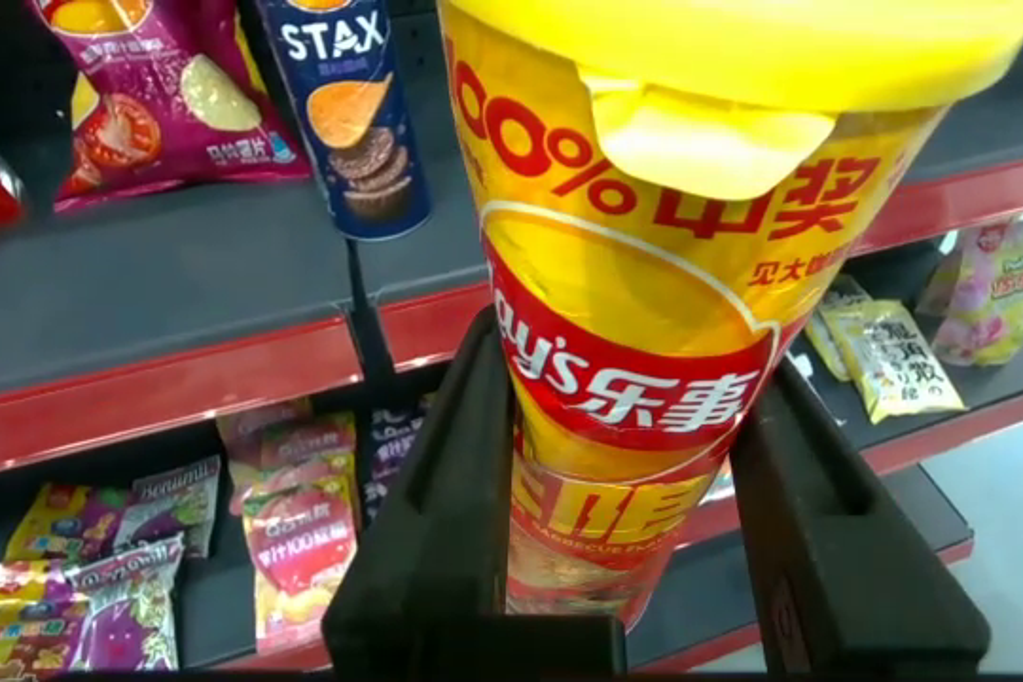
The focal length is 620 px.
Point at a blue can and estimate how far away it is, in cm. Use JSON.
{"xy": [328, 35], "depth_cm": 30.4}
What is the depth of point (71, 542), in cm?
71.0
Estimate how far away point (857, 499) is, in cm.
8.0
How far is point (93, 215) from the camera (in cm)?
43.0
